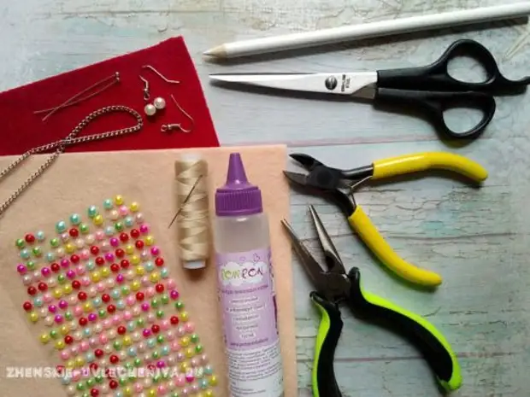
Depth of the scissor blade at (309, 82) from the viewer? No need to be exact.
Roughly 0.59 meters
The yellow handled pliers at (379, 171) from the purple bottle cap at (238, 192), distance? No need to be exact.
Roughly 0.08 meters
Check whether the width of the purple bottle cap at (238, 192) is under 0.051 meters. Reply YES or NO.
YES
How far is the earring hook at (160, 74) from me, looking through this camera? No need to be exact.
Roughly 0.60 meters
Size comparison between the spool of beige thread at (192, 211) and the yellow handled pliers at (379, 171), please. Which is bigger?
The yellow handled pliers
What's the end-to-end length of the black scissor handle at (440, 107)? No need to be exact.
Roughly 0.07 meters
